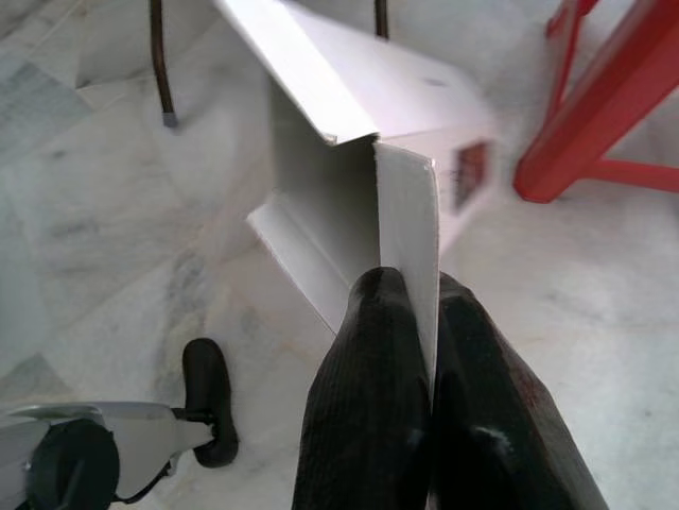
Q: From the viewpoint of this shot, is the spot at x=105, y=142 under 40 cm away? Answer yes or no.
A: No
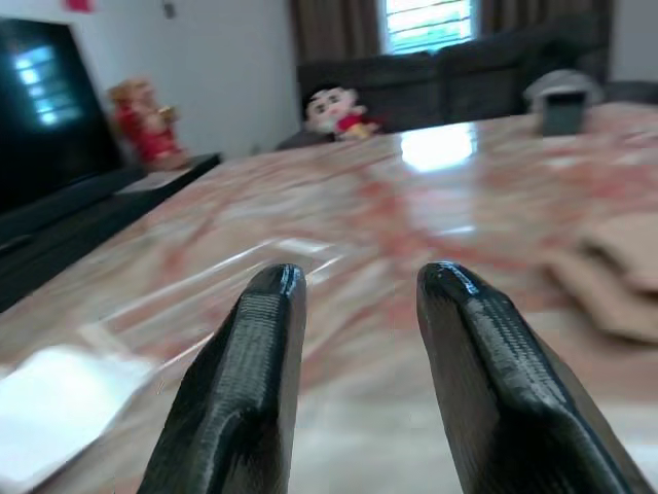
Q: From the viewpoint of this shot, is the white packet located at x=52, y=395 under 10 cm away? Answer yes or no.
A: No
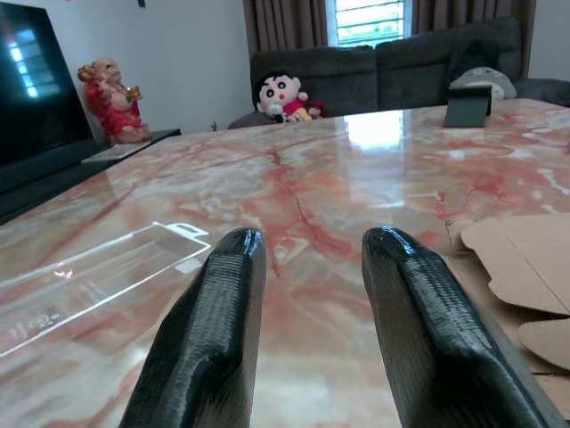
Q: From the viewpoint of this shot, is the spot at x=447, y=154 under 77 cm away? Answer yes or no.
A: Yes
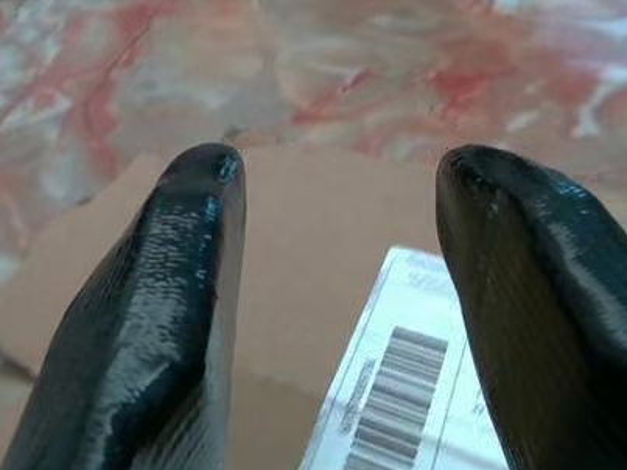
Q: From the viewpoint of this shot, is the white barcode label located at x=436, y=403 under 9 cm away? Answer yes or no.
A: No
